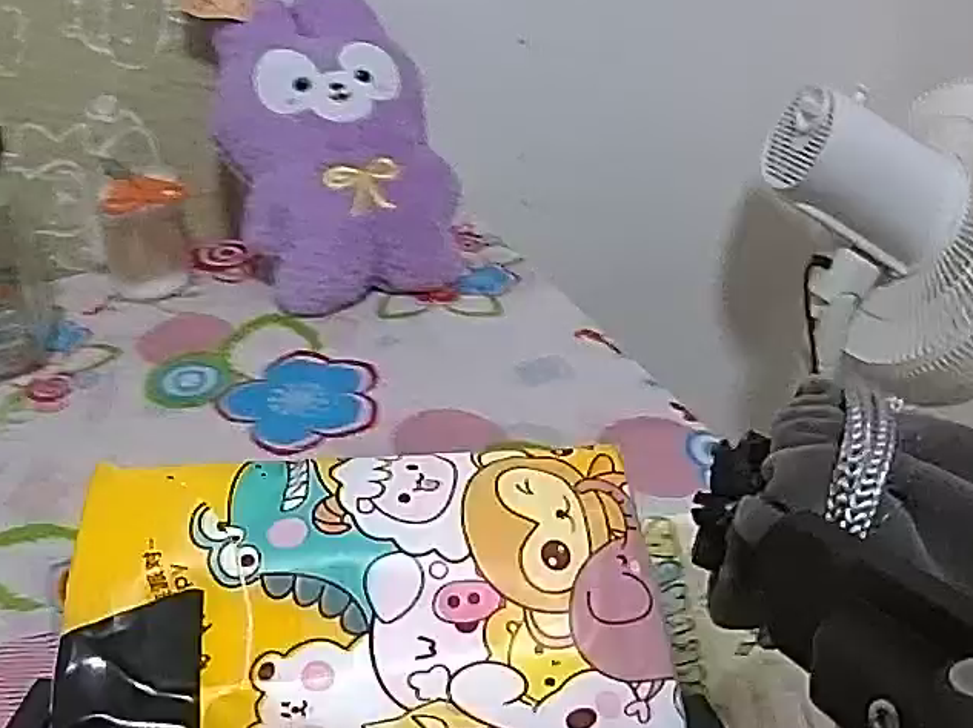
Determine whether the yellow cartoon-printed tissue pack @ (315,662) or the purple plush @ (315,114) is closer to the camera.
The yellow cartoon-printed tissue pack
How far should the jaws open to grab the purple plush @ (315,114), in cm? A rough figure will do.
12 cm
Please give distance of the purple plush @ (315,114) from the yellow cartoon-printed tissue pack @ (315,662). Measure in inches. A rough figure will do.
19 in
